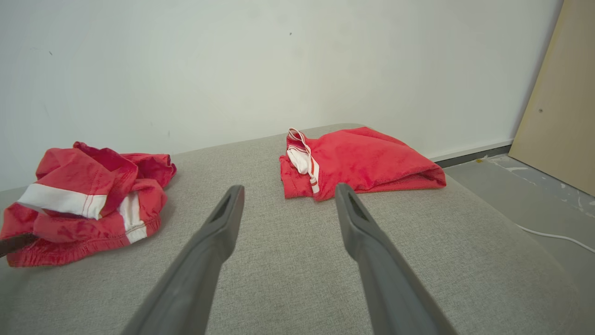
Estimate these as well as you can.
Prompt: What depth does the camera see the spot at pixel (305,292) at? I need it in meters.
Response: 0.206 m

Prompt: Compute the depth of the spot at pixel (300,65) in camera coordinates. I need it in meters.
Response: 0.640 m

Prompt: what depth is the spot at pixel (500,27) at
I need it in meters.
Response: 0.708 m

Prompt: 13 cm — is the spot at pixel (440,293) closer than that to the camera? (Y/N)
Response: N

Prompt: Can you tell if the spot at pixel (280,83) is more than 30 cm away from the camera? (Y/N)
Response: Y

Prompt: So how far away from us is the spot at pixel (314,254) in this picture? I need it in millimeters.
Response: 234 mm

